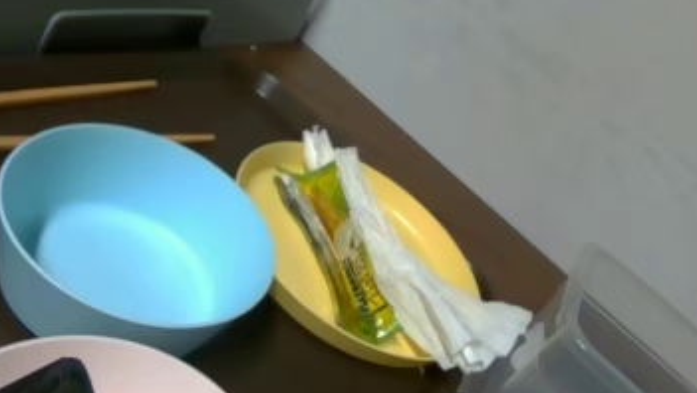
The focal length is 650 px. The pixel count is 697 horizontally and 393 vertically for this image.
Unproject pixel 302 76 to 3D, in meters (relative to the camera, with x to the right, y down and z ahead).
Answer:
(-0.042, -0.115, 0.619)

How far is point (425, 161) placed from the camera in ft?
2.07

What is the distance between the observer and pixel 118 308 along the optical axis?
300 millimetres

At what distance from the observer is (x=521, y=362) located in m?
0.34

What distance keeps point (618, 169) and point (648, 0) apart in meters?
0.15

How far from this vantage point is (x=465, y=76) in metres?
0.62

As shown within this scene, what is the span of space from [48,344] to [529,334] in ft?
0.85

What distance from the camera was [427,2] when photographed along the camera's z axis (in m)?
0.62

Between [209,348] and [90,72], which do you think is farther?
[90,72]

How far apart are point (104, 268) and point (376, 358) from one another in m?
0.15

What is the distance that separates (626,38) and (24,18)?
460 millimetres

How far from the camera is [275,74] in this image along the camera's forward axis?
589 mm

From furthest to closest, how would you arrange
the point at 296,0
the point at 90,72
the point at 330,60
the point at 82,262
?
the point at 330,60, the point at 296,0, the point at 90,72, the point at 82,262

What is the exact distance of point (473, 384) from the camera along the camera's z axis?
0.39m

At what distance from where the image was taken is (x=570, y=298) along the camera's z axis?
336 mm

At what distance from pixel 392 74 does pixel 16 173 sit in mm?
429

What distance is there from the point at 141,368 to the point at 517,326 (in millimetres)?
238

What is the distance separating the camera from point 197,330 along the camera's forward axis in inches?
10.43

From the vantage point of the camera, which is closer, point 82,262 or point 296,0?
point 82,262

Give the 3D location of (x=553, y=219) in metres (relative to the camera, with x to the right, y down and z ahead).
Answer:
(0.199, 0.022, 0.612)

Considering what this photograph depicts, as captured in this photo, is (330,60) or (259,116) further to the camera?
(330,60)

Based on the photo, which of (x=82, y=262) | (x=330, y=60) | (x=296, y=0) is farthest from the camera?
(x=330, y=60)

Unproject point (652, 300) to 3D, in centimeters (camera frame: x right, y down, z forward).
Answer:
(19.4, 6.7, 39.6)
